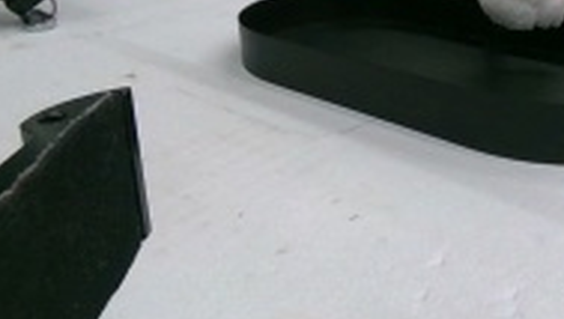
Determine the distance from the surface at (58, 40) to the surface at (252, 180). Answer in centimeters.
about 29.3 centimeters
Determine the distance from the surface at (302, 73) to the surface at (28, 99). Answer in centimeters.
about 15.9 centimeters
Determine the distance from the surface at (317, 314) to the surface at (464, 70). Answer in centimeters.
about 23.8 centimeters
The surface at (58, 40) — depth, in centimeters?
about 51.5 centimeters
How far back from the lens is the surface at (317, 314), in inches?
about 8.1 inches
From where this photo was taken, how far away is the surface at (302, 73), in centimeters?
about 36.6 centimeters
